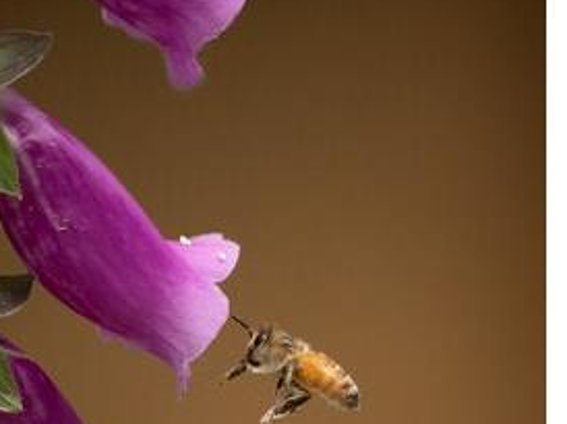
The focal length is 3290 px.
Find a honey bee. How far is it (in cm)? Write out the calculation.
Position in the image: (292, 371)
Endpoints: (232, 319), (359, 406)
Apparent size = √((359 - 232)² + (406 - 319)²) = 154 px
True size ≈ 1.6 cm
Depth = focal length · true size / apparent size = 3290 · 1.6 / 154 = 34.2 cm
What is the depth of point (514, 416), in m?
0.346
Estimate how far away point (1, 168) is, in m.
0.341
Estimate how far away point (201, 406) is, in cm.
34.6
